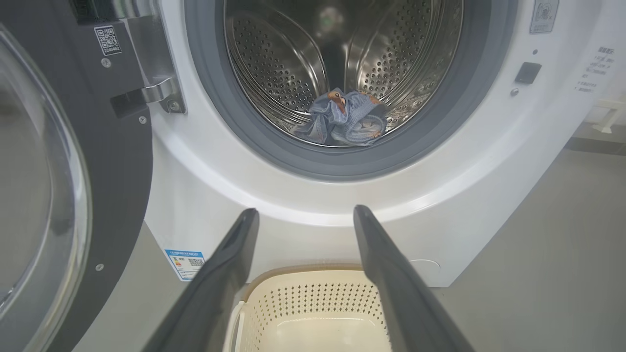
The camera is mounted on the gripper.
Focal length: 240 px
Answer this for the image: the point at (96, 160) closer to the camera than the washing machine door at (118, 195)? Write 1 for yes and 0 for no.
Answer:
1
